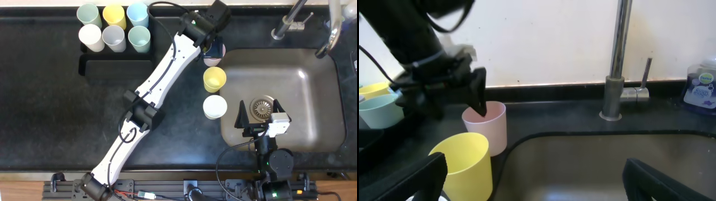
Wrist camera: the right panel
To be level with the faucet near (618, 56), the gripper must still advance 27.1 cm.
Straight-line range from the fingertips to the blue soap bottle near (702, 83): 44.8 cm.
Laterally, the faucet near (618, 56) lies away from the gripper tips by 14.9 cm to the right.
